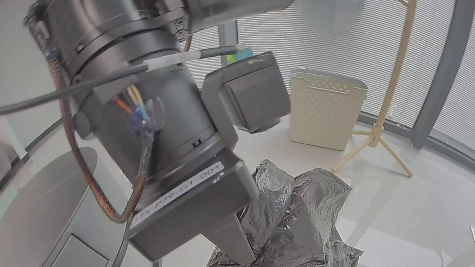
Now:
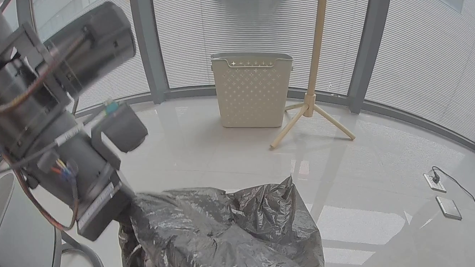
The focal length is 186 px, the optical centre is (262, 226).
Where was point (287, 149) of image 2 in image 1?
[346, 173]
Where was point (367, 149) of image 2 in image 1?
[421, 188]
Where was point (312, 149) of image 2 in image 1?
[370, 179]
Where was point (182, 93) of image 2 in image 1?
hidden
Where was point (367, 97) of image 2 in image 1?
[432, 133]
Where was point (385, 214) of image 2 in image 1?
[424, 258]
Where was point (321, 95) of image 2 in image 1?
[388, 124]
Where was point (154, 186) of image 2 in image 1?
hidden
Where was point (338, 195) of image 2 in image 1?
[385, 229]
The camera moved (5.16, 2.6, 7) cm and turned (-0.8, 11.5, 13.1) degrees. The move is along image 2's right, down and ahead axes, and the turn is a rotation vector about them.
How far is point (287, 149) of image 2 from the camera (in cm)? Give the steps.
Match in image 1: (346, 173)
Lens distortion: too large to triangulate
Estimated depth ≈ 79.9 cm
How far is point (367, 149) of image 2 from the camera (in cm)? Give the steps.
Match in image 1: (421, 188)
Lens distortion: too large to triangulate
Estimated depth ≈ 83.6 cm
